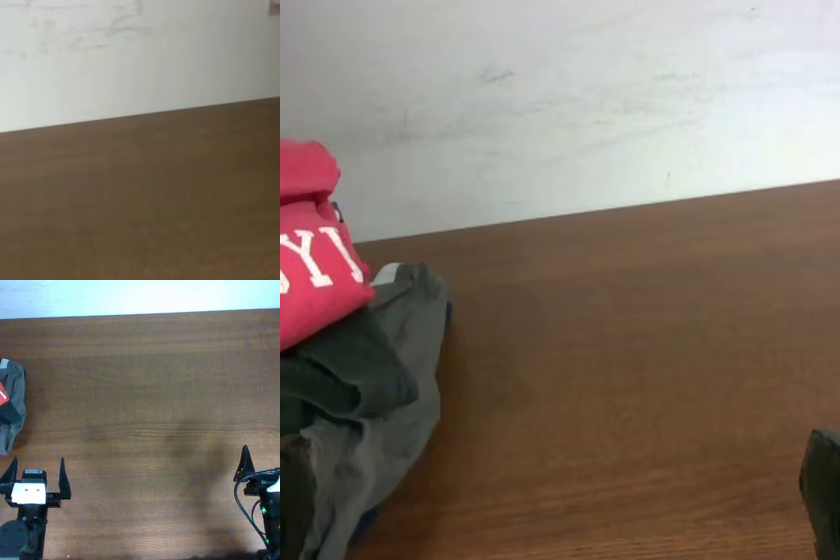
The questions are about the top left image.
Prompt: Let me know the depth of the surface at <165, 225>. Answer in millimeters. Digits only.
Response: 396

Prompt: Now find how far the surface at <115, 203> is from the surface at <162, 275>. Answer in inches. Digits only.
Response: 4.5

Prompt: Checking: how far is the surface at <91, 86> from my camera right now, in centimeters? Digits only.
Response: 61.8

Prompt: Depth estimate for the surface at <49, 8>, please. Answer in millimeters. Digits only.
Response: 558

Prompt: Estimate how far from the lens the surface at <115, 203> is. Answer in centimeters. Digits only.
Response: 42.9

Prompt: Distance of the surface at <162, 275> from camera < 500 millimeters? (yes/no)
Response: Yes

